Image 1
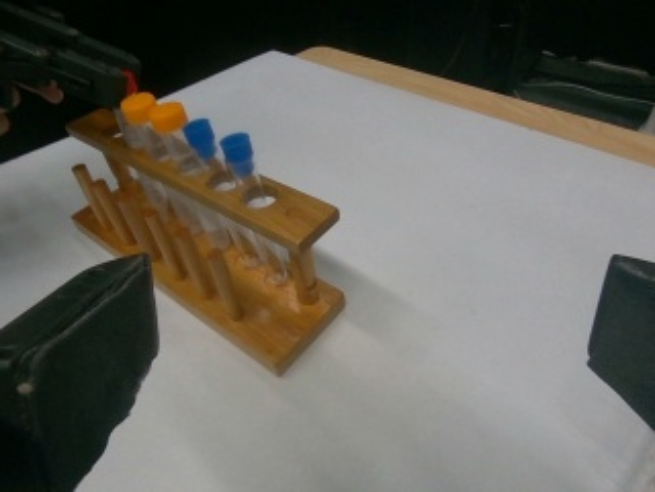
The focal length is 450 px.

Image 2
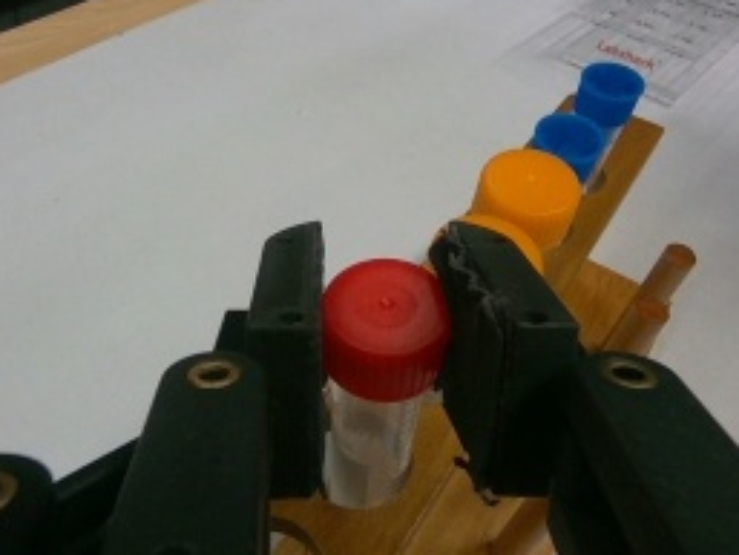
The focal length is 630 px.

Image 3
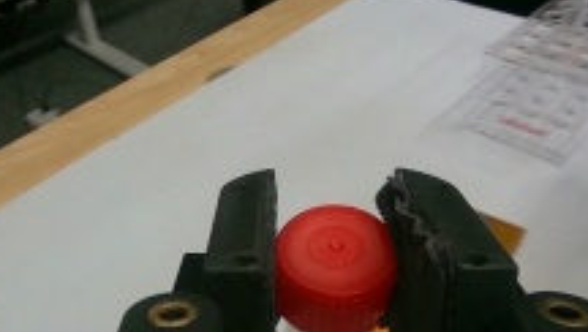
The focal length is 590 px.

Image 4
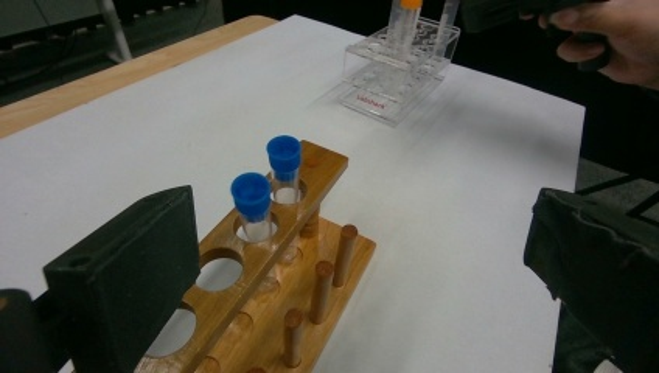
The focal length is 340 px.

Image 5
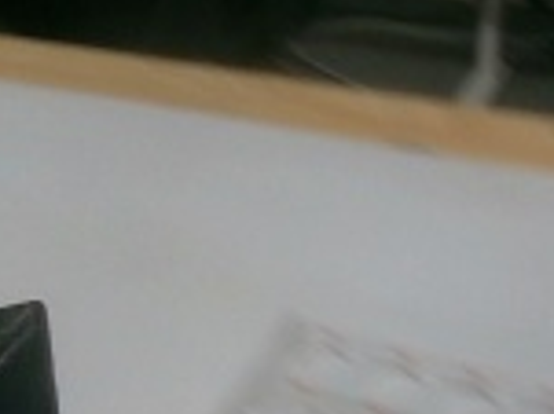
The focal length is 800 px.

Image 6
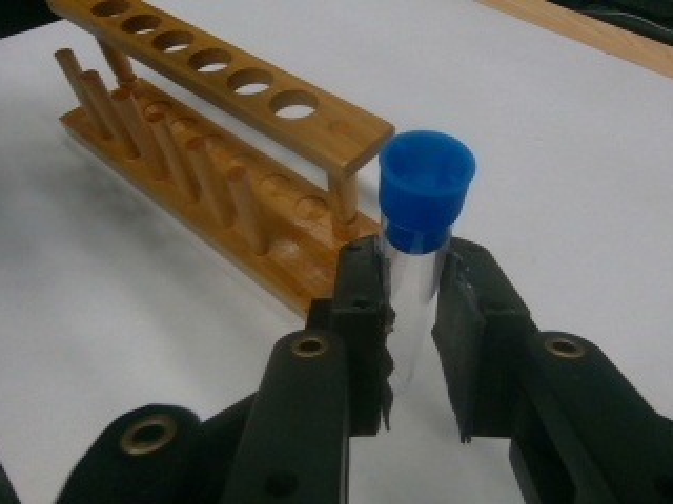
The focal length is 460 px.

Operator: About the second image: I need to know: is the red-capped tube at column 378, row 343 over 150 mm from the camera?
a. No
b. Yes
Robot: a
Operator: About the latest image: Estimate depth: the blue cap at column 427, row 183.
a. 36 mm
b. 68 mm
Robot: b
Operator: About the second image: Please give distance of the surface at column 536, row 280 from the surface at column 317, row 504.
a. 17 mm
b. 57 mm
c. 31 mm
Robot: b
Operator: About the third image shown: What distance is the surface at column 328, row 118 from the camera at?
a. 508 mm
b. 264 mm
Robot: a
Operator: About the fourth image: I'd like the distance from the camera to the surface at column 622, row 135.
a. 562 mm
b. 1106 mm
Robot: b
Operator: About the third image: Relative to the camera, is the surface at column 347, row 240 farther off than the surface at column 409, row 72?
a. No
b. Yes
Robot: a
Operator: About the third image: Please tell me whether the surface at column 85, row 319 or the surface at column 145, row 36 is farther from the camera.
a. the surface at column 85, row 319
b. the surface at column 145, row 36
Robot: b
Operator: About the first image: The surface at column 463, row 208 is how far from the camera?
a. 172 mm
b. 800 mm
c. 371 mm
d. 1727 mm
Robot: c
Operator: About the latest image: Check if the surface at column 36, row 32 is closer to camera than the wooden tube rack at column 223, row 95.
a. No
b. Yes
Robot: a
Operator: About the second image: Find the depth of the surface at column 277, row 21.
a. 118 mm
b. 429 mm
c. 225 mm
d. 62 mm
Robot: b
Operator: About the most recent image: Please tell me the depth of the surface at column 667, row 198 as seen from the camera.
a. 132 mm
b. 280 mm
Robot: b
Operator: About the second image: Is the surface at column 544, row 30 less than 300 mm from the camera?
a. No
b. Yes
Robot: a
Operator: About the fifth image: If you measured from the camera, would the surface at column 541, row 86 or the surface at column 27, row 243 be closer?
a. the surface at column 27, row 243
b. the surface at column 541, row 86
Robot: a
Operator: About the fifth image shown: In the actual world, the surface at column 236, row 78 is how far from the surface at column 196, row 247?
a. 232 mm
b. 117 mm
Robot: a
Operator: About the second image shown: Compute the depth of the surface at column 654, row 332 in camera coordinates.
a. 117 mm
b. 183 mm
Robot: b
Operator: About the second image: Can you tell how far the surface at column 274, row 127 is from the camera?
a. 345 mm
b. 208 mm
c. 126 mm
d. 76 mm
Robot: a
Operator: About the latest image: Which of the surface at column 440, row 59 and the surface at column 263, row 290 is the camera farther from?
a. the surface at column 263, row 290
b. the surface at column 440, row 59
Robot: b
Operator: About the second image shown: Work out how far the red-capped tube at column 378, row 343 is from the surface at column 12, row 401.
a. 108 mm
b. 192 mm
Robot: b
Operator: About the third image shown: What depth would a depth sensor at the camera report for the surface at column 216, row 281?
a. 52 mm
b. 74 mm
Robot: b
